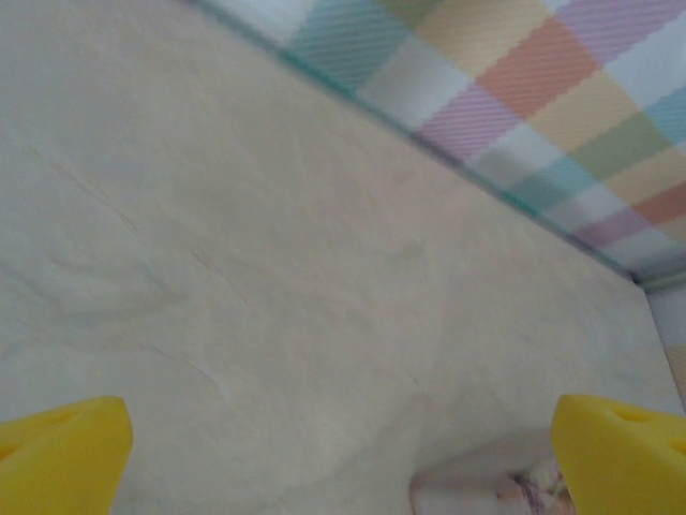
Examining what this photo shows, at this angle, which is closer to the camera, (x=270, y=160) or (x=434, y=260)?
(x=270, y=160)

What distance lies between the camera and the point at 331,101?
40.8 cm

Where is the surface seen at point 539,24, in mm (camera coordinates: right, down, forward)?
(185, -214, 380)

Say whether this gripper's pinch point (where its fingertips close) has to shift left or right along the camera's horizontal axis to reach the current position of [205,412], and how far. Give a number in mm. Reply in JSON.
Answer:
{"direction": "left", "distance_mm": 73}

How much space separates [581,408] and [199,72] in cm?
33.4

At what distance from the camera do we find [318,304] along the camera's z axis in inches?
12.04

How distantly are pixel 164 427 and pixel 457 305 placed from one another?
28.1 centimetres

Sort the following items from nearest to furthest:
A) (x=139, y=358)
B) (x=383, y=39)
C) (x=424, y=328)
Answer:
(x=139, y=358)
(x=424, y=328)
(x=383, y=39)

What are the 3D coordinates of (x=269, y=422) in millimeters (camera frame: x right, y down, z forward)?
(-40, 97, 251)

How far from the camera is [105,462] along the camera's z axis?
0.278 ft

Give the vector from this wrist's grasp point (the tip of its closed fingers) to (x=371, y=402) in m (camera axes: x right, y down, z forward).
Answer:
(0.024, 0.068, 0.208)

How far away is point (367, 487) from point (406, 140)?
13.69 inches

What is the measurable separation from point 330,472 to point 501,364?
22.4 cm

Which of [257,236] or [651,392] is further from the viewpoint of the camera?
[651,392]

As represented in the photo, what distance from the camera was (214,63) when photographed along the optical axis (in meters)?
0.335

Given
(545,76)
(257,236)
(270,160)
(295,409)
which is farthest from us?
(545,76)

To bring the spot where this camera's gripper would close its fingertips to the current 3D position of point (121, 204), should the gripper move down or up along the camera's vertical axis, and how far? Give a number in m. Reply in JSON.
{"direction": "up", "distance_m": 0.067}

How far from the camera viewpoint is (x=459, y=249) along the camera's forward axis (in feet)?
1.453

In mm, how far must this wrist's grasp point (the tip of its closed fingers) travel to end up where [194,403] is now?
164

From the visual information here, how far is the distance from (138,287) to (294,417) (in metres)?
0.121

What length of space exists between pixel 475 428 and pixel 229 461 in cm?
21.8

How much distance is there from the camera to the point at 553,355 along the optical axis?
0.476 m

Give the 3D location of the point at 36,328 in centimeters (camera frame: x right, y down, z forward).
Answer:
(-14.4, 3.4, 20.0)

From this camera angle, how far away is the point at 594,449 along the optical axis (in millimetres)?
79

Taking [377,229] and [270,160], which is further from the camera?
[377,229]

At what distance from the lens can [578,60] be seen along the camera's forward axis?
16.10 inches

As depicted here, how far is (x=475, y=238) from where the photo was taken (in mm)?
471
